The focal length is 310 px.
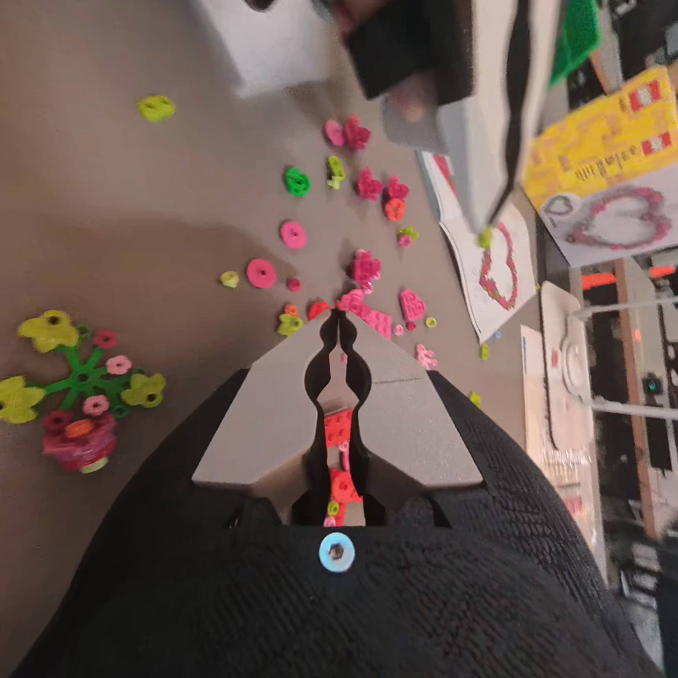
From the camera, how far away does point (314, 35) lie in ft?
0.696

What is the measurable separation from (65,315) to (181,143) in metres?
0.099

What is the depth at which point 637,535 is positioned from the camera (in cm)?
119.1

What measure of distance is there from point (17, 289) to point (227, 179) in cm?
10.3

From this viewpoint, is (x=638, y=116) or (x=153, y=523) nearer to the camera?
(x=153, y=523)

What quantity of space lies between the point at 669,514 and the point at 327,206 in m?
1.977

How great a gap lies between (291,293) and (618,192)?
1.465 ft

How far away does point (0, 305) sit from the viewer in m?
0.107

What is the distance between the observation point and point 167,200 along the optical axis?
0.473 feet

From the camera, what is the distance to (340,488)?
0.180 meters

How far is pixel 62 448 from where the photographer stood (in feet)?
0.330

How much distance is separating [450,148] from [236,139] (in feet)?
0.377

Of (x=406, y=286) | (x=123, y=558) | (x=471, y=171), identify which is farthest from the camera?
(x=406, y=286)

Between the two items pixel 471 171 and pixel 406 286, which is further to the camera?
pixel 406 286

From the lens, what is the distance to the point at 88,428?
0.109m

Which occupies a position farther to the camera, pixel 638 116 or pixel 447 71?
pixel 638 116

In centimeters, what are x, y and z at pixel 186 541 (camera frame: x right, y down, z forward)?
(-2.8, 3.6, 5.5)

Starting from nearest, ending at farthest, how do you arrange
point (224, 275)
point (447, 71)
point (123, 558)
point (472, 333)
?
1. point (123, 558)
2. point (447, 71)
3. point (224, 275)
4. point (472, 333)

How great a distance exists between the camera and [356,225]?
217 millimetres

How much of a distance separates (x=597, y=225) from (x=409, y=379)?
0.502 meters

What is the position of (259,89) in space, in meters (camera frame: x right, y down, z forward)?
(-0.047, -0.147, 0.181)

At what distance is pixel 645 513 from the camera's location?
1.150 metres

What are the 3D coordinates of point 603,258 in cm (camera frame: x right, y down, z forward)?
(40.6, -12.4, 46.9)
